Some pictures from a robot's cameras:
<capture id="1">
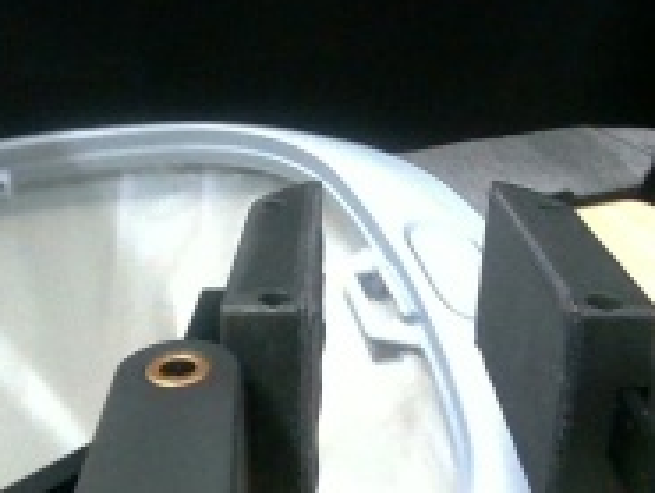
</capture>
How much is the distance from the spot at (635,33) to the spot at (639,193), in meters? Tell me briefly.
approx 0.34 meters
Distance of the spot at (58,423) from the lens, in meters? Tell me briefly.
0.30 meters.
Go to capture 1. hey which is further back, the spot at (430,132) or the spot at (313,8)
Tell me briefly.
The spot at (430,132) is the more distant one.
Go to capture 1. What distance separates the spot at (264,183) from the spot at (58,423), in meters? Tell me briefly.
0.13 meters or so.
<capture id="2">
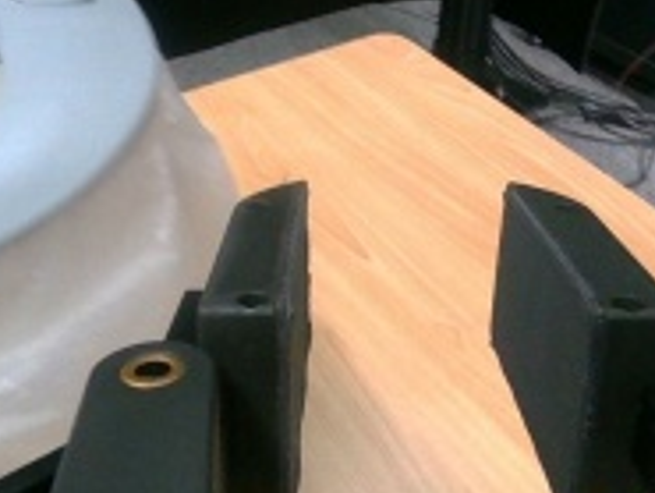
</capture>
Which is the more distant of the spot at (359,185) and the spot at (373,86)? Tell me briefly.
Probably the spot at (373,86).
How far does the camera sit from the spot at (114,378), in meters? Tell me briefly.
Close to 0.07 meters.
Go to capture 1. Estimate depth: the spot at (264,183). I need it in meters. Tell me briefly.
It's roughly 0.26 meters from the lens.
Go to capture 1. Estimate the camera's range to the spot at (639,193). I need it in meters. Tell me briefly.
The depth is 1.64 meters.
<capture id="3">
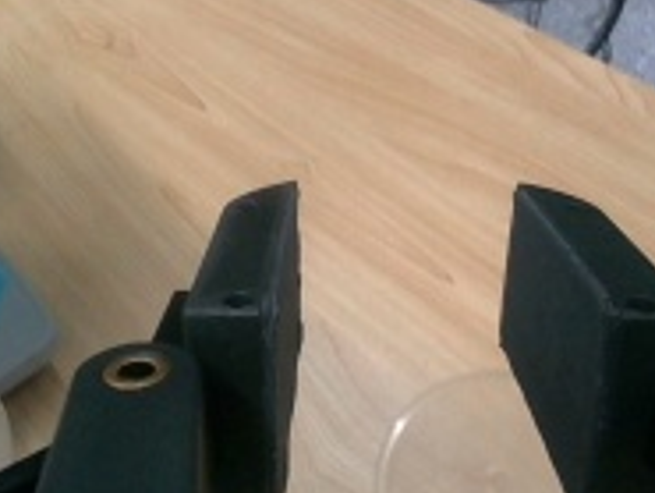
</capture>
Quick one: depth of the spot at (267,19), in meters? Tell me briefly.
Its depth is about 0.49 meters.
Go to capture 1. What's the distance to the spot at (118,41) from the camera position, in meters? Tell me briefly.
The spot at (118,41) sits about 1.22 meters away.
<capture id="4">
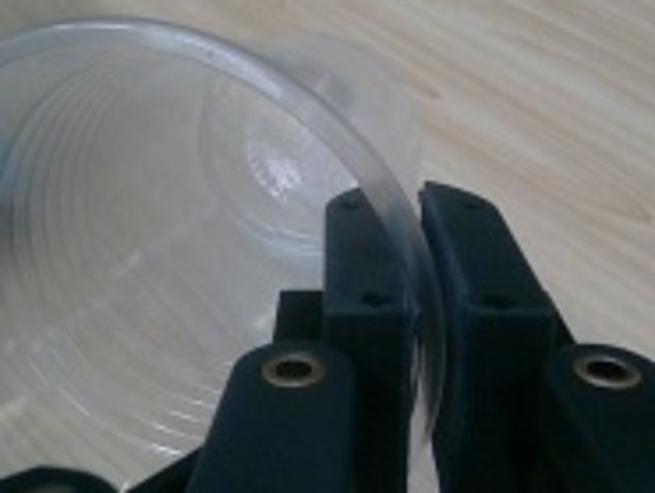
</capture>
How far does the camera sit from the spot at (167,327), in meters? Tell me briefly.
Roughly 0.18 meters.
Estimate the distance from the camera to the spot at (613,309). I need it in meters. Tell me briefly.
0.27 meters from the camera.
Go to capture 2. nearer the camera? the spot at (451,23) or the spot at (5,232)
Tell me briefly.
I'd say the spot at (5,232).
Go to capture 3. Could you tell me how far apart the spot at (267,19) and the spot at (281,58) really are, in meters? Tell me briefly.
Around 0.04 meters.
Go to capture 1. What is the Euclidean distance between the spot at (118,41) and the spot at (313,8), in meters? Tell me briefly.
It comes to 0.33 meters.
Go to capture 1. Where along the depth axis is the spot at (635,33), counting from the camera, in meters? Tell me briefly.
The camera is 1.52 meters from the spot at (635,33).
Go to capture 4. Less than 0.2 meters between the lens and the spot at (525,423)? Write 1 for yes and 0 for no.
1
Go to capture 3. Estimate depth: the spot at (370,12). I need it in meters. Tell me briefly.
The depth is 0.49 meters.
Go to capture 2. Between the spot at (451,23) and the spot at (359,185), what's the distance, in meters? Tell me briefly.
I'd say 1.18 meters.
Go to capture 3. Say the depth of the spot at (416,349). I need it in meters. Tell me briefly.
I'd estimate 0.33 meters.
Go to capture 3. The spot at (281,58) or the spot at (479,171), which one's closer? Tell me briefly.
The spot at (479,171) is nearer.
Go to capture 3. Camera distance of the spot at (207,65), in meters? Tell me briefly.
About 0.46 meters from the camera.
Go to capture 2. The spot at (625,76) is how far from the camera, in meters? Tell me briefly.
About 1.61 meters from the camera.
